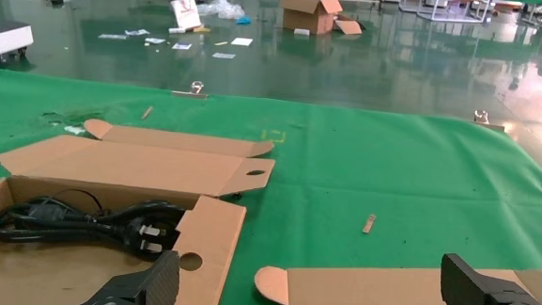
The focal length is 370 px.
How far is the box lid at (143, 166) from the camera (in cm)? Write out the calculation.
Physical size ≈ 32.1 cm
Edges: (8, 152), (268, 179)
Size in the image = sqrt((268 - 8)^2 + (179 - 152)^2) = 261 px
Depth = focal length * physical size / size in the image = 370 * 32.1 / 261 = 45.5 cm
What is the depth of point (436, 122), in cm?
69.5
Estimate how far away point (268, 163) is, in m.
0.516
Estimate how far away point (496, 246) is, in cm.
43.0
